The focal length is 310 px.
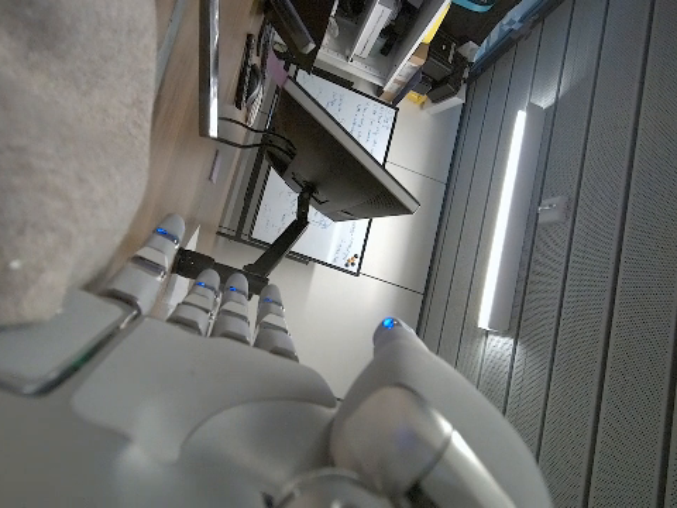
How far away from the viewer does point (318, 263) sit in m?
2.18

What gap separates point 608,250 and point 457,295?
0.88 m

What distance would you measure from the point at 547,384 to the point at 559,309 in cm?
32.8

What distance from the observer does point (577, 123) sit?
6.150 ft

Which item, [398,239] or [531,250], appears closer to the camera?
[531,250]

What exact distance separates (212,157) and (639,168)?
69.51 inches

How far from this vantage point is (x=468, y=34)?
2324mm

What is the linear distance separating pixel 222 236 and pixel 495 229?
5.551 ft

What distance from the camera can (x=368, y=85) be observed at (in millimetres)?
2390

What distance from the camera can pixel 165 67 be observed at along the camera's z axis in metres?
0.26

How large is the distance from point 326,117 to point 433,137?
2.36 m

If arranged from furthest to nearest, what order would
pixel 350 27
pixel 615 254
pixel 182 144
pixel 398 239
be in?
pixel 398 239 → pixel 350 27 → pixel 615 254 → pixel 182 144

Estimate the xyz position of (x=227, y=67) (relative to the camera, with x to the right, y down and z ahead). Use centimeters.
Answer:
(-21.1, -32.4, 56.9)

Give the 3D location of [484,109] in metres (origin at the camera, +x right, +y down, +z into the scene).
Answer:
(1.087, -1.022, 2.633)

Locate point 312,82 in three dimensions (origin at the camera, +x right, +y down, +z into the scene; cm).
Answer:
(-19.8, -109.3, 218.5)

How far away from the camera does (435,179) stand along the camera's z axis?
275.5cm

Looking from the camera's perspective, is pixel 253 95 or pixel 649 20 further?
pixel 649 20

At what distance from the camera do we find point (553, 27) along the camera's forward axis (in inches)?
87.99

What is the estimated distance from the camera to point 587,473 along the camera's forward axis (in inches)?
53.86

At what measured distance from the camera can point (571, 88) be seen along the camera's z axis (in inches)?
78.01

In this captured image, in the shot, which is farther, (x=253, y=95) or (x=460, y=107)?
(x=460, y=107)

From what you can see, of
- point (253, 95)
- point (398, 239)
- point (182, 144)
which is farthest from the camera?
point (398, 239)

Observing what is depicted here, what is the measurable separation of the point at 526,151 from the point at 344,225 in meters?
1.13
